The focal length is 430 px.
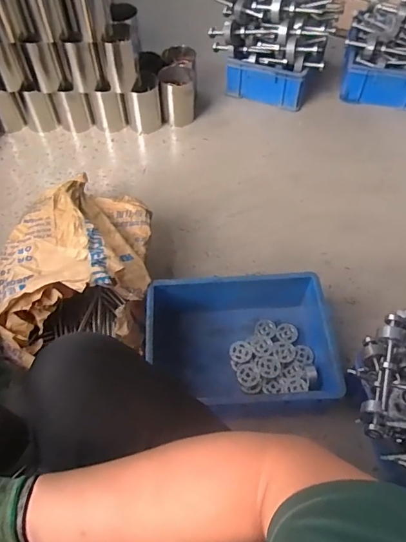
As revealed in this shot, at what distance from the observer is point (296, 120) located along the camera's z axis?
5.101 feet

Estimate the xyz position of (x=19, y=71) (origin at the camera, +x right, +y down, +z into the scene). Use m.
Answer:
(-0.572, -0.618, 1.334)

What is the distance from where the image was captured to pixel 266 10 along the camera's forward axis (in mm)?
1322

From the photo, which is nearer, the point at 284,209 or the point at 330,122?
the point at 284,209

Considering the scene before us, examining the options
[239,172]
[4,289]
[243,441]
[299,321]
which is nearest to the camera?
[243,441]

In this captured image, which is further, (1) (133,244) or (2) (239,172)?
(2) (239,172)

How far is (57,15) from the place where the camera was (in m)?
1.201

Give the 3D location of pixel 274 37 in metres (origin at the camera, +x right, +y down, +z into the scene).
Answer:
(0.236, -0.773, 1.419)

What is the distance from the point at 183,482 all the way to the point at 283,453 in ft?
0.298

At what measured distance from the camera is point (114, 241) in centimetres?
101.5

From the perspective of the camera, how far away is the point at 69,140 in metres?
1.494

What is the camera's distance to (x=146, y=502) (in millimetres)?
378

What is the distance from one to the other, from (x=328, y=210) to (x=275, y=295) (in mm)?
381

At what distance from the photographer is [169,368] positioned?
3.229ft

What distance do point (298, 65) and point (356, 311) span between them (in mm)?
847

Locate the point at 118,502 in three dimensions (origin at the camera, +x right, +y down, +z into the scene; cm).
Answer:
(-7.5, 20.6, 38.2)

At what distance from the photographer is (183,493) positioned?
14.63 inches

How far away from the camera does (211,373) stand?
3.238 feet

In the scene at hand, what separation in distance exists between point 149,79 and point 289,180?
0.559m

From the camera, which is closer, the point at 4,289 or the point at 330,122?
the point at 4,289

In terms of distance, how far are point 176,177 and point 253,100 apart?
1.521 ft

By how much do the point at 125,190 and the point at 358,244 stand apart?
0.715 metres

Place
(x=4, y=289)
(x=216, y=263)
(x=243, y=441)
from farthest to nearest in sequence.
(x=216, y=263), (x=4, y=289), (x=243, y=441)
